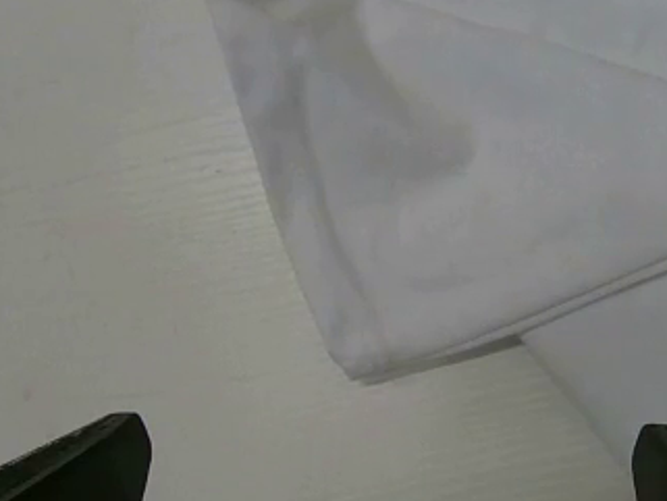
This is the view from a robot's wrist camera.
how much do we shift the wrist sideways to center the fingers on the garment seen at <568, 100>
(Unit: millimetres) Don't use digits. Fifty-nine millimetres to the right.
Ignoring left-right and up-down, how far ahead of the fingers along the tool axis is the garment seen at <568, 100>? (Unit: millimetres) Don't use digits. One hundred seventy-eight millimetres.
